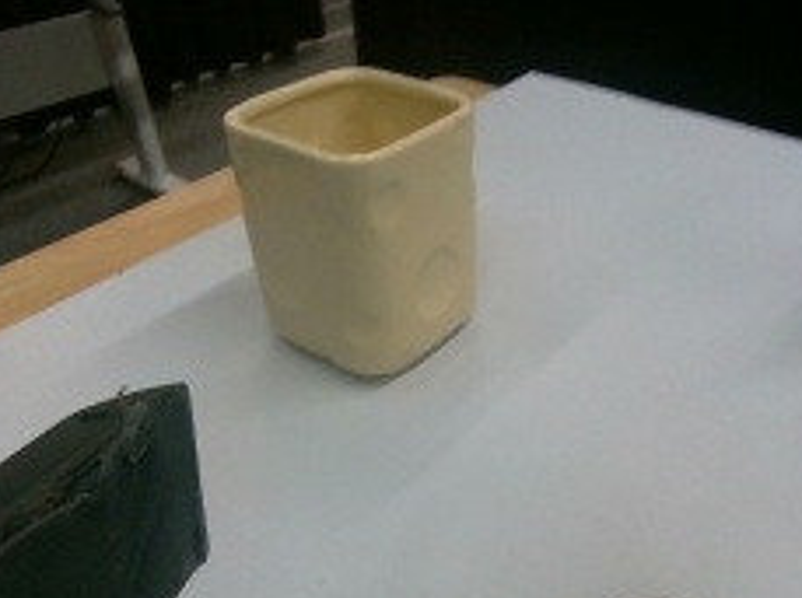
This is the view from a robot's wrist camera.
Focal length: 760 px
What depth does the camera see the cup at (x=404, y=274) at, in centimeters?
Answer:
Roughly 31.3 cm from the viewpoint.
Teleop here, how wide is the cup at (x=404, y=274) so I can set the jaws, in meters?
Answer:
That'd be about 0.097 m.
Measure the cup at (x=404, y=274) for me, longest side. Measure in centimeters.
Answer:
I'd say 13.8 cm.
